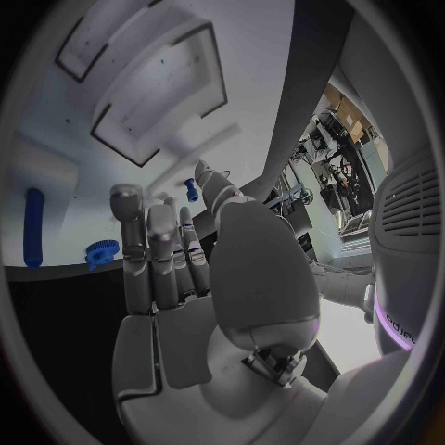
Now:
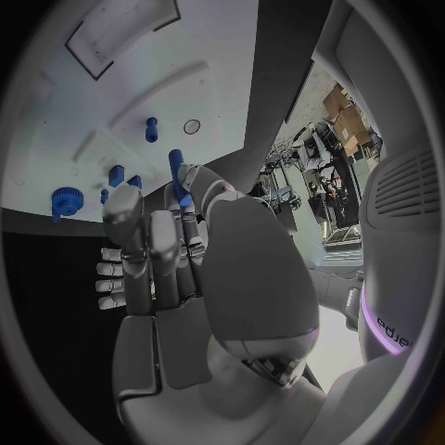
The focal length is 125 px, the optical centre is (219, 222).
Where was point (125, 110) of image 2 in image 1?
[164, 176]
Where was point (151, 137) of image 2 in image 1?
[193, 199]
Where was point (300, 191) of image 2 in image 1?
[311, 185]
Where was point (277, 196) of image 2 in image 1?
[289, 195]
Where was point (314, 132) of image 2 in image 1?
[318, 123]
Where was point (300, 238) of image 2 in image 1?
[316, 233]
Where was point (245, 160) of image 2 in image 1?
[263, 181]
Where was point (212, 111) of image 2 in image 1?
[240, 158]
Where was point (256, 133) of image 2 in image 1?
[274, 160]
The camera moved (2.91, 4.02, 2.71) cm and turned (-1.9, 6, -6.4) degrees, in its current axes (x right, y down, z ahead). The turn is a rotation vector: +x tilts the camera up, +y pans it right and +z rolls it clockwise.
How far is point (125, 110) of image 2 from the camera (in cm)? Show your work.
Same point in image 1: (164, 176)
Lens distortion: too large to triangulate
Depth by eye ≈ 8.3 cm
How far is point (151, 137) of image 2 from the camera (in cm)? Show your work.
Same point in image 1: (193, 199)
Lens distortion: too large to triangulate
Depth by eye ≈ 10.6 cm
